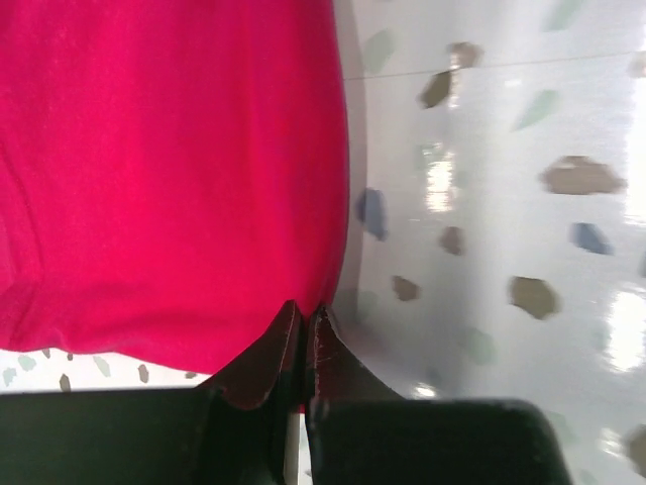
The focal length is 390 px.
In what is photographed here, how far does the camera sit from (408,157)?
13.9 cm

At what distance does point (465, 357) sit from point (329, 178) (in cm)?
8.1

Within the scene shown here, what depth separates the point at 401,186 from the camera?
141 millimetres

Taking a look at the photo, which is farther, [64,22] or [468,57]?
[64,22]

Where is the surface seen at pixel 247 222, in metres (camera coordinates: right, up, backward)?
(-0.035, 0.010, -0.166)

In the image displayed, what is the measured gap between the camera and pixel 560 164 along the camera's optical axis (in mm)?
120

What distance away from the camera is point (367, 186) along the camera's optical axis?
0.481 feet

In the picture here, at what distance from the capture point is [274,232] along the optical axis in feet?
0.522

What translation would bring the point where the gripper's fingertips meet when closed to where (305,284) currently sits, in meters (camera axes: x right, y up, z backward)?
(-0.001, 0.009, -0.006)

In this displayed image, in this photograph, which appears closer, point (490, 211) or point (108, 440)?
point (108, 440)

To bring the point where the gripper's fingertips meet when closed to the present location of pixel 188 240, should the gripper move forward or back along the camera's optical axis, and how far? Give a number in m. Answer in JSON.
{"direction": "forward", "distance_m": 0.033}

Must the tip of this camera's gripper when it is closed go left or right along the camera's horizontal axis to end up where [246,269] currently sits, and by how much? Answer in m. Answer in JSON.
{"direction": "left", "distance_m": 0.028}

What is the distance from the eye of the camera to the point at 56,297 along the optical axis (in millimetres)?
233

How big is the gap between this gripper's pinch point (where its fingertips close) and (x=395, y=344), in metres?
0.036

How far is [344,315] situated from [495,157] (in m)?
0.080

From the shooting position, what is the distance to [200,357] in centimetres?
18.7

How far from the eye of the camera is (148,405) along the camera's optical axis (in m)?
0.033

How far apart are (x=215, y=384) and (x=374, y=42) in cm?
12.4

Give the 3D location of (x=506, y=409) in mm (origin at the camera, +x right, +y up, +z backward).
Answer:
(15, -14, -33)

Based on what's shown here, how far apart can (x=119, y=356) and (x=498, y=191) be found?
0.211 meters

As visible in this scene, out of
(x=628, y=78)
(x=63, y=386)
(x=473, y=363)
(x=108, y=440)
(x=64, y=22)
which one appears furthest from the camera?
(x=63, y=386)

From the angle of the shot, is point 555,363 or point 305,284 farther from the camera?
point 305,284

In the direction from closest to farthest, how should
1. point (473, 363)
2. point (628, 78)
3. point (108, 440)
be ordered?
point (108, 440) → point (628, 78) → point (473, 363)

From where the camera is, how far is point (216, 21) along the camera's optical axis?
0.158 m

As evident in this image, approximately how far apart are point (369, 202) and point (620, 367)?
96mm

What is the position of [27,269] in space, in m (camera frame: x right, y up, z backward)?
(-0.188, -0.015, -0.242)

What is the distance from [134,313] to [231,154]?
0.339 feet
